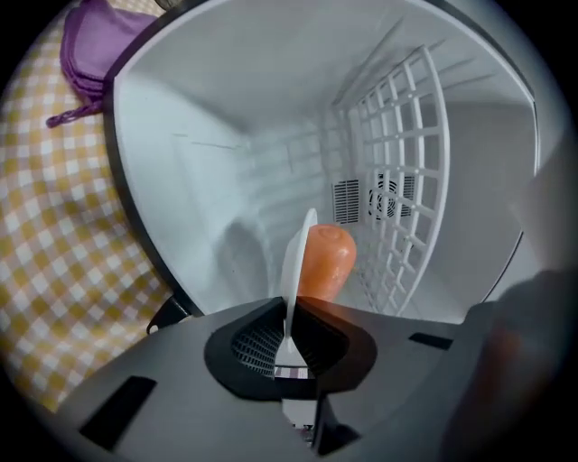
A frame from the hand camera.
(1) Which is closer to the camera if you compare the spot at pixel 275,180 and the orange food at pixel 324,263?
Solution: The orange food at pixel 324,263.
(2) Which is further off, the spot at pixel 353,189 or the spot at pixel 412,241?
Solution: The spot at pixel 353,189.
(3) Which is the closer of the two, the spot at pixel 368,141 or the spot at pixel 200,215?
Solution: The spot at pixel 200,215.
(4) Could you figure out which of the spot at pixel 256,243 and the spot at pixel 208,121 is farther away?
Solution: The spot at pixel 256,243.
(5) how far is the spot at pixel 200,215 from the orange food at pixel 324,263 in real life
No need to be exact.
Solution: 110 mm.
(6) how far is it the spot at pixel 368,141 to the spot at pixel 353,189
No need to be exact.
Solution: 88 mm.
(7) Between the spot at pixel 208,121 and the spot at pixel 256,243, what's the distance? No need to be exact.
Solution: 181 mm.
